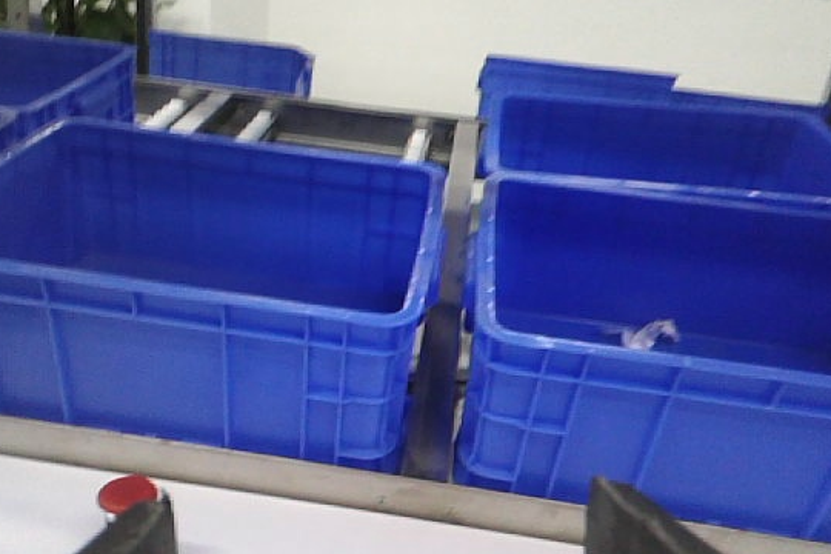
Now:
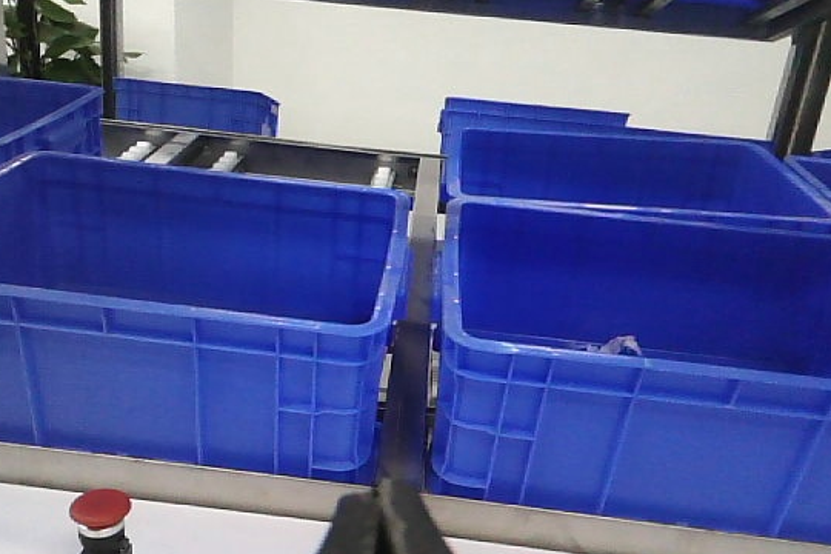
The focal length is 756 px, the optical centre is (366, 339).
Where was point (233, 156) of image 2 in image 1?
[266, 116]
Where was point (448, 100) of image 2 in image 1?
[488, 59]
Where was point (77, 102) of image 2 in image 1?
[111, 62]
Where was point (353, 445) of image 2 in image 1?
[380, 433]
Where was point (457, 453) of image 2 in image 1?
[485, 445]
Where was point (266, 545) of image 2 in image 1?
[292, 530]
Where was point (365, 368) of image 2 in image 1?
[395, 358]
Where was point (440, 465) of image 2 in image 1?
[467, 456]
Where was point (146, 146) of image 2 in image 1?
[180, 105]
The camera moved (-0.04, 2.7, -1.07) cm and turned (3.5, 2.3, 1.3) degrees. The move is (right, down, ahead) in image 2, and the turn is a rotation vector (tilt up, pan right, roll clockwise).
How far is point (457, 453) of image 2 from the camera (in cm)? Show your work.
In image 1: (485, 445)
Lens distortion: small
Corrected for the turn = (485, 445) rotated by (-3.5, -2.3, -1.3) degrees = (458, 489)
Disparity in y = 489 - 453 = 36 px
Pixels from centre = 489 - 339 = 150 px
Depth = (focal length · move down - pixels from centre · move ahead) / disparity = (756 · 2.7 - 150 · (-1.07)) / 36 = (2041.2 - (-160.5)) / 36 = 2201.7 / 36 = 61.2 cm
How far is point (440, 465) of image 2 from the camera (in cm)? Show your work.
In image 1: (467, 456)
Lens distortion: small
Corrected for the turn = (467, 456) rotated by (-3.5, -2.3, -1.3) degrees = (440, 501)
Disparity in y = 501 - 465 = 36 px
Pixels from centre = 501 - 339 = 162 px
Depth = (focal length · move down - pixels from centre · move ahead) / disparity = (756 · 2.7 - 162 · (-1.07)) / 36 = (2041.2 - (-173.34)) / 36 = 2214.54 / 36 = 61.5 cm
